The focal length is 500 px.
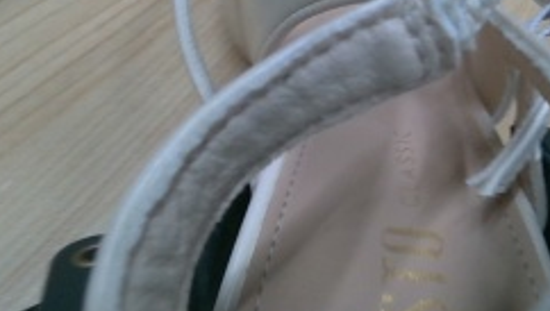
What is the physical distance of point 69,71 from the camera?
0.153 metres

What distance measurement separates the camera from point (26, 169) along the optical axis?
138 mm

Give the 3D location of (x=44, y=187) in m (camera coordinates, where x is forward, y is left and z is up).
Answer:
(0.136, 0.060, -0.008)

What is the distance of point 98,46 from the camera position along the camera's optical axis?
0.515 feet

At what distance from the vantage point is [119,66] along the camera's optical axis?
15.4cm

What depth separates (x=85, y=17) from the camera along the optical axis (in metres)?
0.162

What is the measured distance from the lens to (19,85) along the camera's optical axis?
150mm

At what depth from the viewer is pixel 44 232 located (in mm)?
131

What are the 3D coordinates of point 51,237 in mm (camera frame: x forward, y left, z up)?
(130, 55, -20)

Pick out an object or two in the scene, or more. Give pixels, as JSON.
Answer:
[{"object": "padded heel strap", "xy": [303, 103]}, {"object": "insole", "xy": [410, 303]}]

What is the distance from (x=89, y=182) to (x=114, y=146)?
0.012 meters

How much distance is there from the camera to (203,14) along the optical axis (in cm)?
16.5
